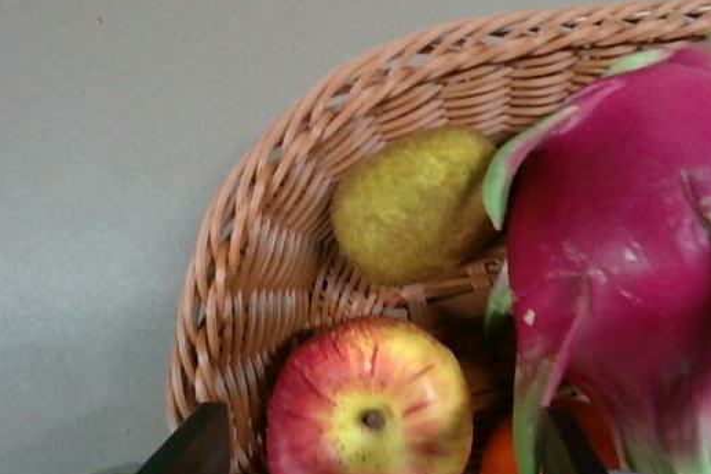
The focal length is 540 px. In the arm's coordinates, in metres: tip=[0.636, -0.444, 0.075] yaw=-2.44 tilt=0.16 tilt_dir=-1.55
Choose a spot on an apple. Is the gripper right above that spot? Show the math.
Apple: at (368, 433)
Where the gripper would land: (386, 435)
Offset right in the image ≈ -0.006 m
Offset up in the image ≈ 0.000 m
Image right, in the arm's axes = (cos(yaw), sin(yaw)) = (cos(-2.44), sin(-2.44)) = (-0.764, -0.645)
Image up, in the arm's axes = (-sin(yaw), cos(yaw)) = (0.645, -0.764)
Move = offset right * image right + offset up * image up = -0.006 * (-0.764, -0.645) + 0.000 * (0.645, -0.764) = (0.005, 0.004) m
Target = tip + move = (0.636, -0.444) + (0.005, 0.004) = (0.641, -0.440) m
Distance to move = sqrt(0.005^2 + 0.004^2) = 0.006 m
Lined up (within 0.02 m)? 0.006 < 0.02, so yes
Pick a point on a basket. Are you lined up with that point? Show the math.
Basket: at (270, 279)
Where the gripper would land: (386, 435)
Offset right in the image ≈ -0.040 m
Offset up in the image ≈ 0.048 m
Image right, in the arm's axes = (cos(yaw), sin(yaw)) = (cos(-2.44), sin(-2.44)) = (-0.764, -0.645)
Image up, in the arm's axes = (-sin(yaw), cos(yaw)) = (0.645, -0.764)
Move = offset right * image right + offset up * image up = -0.040 * (-0.764, -0.645) + 0.048 * (0.645, -0.764) = (0.062, -0.011) m
Target = tip + move = (0.636, -0.444) + (0.062, -0.011) = (0.698, -0.455) m
Distance to move = sqrt(0.062^2 + (-0.011)^2) = 0.063 m
Lined up (within 0.02 m)? 0.063 >= 0.02, so no
